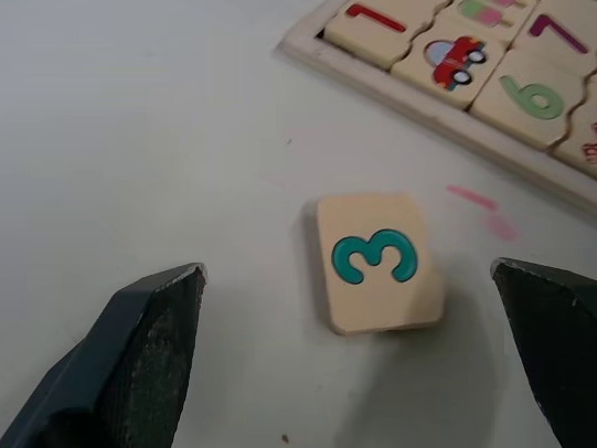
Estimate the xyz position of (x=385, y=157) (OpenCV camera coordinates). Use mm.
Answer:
(25, -19, 126)

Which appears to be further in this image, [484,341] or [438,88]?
[438,88]

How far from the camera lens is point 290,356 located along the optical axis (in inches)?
3.81

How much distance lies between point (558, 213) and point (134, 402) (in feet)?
0.381

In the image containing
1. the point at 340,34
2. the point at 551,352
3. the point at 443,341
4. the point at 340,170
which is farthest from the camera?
the point at 340,34

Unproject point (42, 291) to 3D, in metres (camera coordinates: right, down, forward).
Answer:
(-0.059, 0.016, 0.101)

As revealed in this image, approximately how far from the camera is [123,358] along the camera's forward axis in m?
0.062

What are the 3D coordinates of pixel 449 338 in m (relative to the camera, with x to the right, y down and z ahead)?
(0.036, 0.027, 0.101)

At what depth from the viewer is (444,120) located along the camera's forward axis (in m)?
0.132

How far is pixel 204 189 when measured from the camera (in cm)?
11.7

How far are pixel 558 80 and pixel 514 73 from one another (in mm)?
15

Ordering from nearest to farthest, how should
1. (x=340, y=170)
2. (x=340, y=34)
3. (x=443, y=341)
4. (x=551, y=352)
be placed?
(x=551, y=352) → (x=443, y=341) → (x=340, y=170) → (x=340, y=34)

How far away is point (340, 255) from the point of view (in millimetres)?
106

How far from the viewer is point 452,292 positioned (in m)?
0.106

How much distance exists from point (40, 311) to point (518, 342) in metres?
0.107

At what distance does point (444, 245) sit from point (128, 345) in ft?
0.265

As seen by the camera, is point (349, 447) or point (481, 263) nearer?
point (349, 447)

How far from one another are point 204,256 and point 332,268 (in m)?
0.032

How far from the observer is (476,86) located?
5.37 inches

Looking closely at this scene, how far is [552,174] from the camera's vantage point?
4.87 inches

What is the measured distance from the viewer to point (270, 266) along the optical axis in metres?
0.107

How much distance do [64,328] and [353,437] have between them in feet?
0.223
